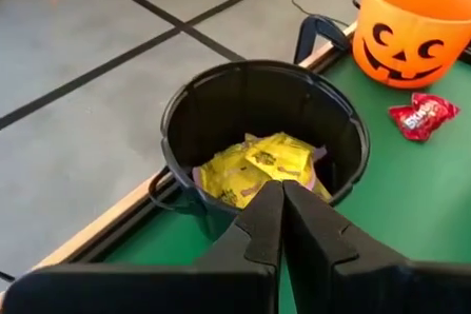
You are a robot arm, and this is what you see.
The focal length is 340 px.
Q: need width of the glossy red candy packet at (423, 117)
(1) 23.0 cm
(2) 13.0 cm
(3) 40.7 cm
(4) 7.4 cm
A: 4
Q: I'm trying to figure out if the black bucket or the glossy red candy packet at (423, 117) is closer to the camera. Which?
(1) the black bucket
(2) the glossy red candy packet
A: 1
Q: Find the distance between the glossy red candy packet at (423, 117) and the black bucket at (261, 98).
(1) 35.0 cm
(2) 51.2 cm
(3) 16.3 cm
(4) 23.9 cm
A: 4
